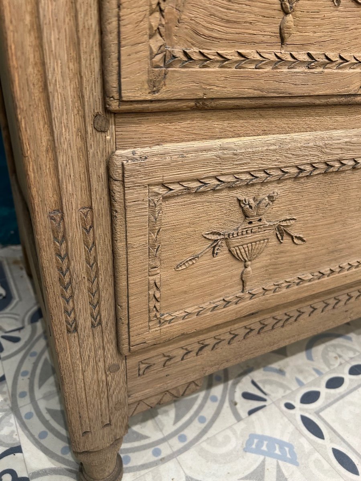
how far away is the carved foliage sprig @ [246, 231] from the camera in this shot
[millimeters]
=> The depth is 634 mm.
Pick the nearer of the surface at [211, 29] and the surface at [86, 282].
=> I'd say the surface at [211, 29].
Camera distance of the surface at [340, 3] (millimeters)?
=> Roughly 535 mm from the viewpoint.
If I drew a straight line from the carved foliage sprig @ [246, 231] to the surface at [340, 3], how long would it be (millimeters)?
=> Looks like 266 mm.
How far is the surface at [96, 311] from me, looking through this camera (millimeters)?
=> It's 606 mm away.
